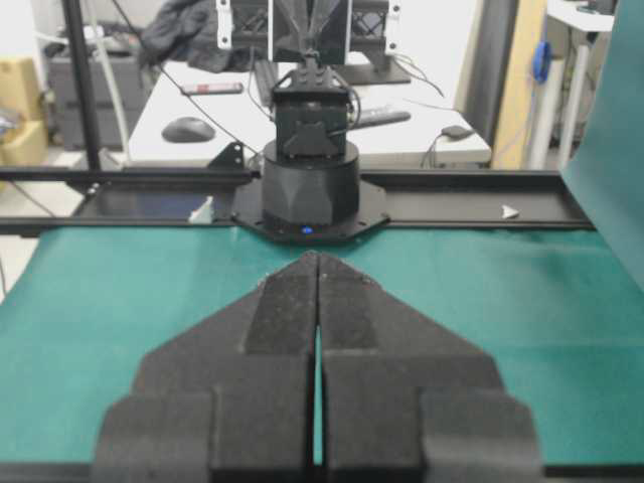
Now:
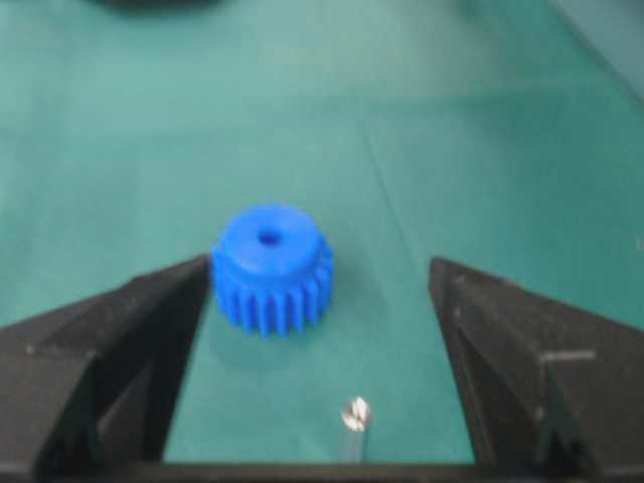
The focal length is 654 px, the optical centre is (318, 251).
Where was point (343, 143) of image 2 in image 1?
hidden
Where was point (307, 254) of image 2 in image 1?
hidden
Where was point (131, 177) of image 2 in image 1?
hidden
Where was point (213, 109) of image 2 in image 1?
hidden
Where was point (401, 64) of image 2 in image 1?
[499, 312]
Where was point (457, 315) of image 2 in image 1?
on the gripper
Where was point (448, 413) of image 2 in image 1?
out of view
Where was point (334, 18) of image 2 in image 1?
[446, 269]
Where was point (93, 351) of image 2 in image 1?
on the gripper
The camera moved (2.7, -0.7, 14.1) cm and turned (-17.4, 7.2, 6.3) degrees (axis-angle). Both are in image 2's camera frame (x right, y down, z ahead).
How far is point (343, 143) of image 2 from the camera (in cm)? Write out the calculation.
In image 1: hidden, so can't triangulate
Estimated depth ≈ 45.8 cm
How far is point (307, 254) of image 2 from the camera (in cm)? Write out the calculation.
In image 1: hidden, so can't triangulate
Estimated depth ≈ 32.5 cm
